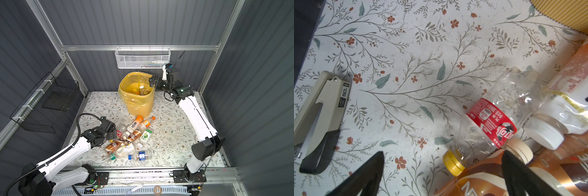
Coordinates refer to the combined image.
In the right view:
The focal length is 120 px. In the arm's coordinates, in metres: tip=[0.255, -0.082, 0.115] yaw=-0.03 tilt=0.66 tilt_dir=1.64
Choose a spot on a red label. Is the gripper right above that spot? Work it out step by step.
Red label: pixel (491, 123)
Going straight down, the gripper lands at: (446, 135)
Error right in the image ≈ 0.054 m
Error up in the image ≈ 0.022 m
Image right, in the arm's axes = (cos(yaw), sin(yaw)) = (cos(-0.03), sin(-0.03)) = (1.000, -0.030)
Image up, in the arm's axes = (-sin(yaw), cos(yaw)) = (0.030, 1.000)
Move = error right * image right + error up * image up = 0.054 * (1.000, -0.030) + 0.022 * (0.030, 1.000) = (0.055, 0.020) m
Goal = tip + move = (0.255, -0.082) + (0.055, 0.020) = (0.310, -0.062) m
Length of the move = sqrt(0.055^2 + 0.020^2) = 0.059 m
Lined up (within 0.02 m)? 0.059 >= 0.02, so no
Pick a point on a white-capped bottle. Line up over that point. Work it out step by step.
White-capped bottle: pixel (575, 86)
Going straight down, the gripper lands at: (446, 135)
Error right in the image ≈ 0.162 m
Error up in the image ≈ 0.063 m
Image right, in the arm's axes = (cos(yaw), sin(yaw)) = (cos(-0.03), sin(-0.03)) = (1.000, -0.030)
Image up, in the arm's axes = (-sin(yaw), cos(yaw)) = (0.030, 1.000)
Move = error right * image right + error up * image up = 0.162 * (1.000, -0.030) + 0.063 * (0.030, 1.000) = (0.164, 0.058) m
Goal = tip + move = (0.255, -0.082) + (0.164, 0.058) = (0.419, -0.024) m
Length of the move = sqrt(0.164^2 + 0.058^2) = 0.174 m
Lined up already (within 0.02 m)? 0.174 >= 0.02, so no
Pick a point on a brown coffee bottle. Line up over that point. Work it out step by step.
Brown coffee bottle: pixel (474, 184)
Going straight down, the gripper lands at: (446, 135)
Error right in the image ≈ 0.035 m
Error up in the image ≈ -0.045 m
Image right, in the arm's axes = (cos(yaw), sin(yaw)) = (cos(-0.03), sin(-0.03)) = (1.000, -0.030)
Image up, in the arm's axes = (-sin(yaw), cos(yaw)) = (0.030, 1.000)
Move = error right * image right + error up * image up = 0.035 * (1.000, -0.030) + (-0.045) * (0.030, 1.000) = (0.034, -0.046) m
Goal = tip + move = (0.255, -0.082) + (0.034, -0.046) = (0.289, -0.128) m
Length of the move = sqrt(0.034^2 + (-0.046)^2) = 0.057 m
Lined up already (within 0.02 m)? 0.057 >= 0.02, so no
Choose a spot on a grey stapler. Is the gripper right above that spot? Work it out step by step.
Grey stapler: pixel (312, 119)
Going straight down, the gripper lands at: (446, 135)
Error right in the image ≈ -0.218 m
Error up in the image ≈ 0.025 m
Image right, in the arm's axes = (cos(yaw), sin(yaw)) = (cos(-0.03), sin(-0.03)) = (1.000, -0.030)
Image up, in the arm's axes = (-sin(yaw), cos(yaw)) = (0.030, 1.000)
Move = error right * image right + error up * image up = -0.218 * (1.000, -0.030) + 0.025 * (0.030, 1.000) = (-0.217, 0.032) m
Goal = tip + move = (0.255, -0.082) + (-0.217, 0.032) = (0.038, -0.050) m
Length of the move = sqrt((-0.217)^2 + 0.032^2) = 0.219 m
Lined up (within 0.02 m)? 0.219 >= 0.02, so no
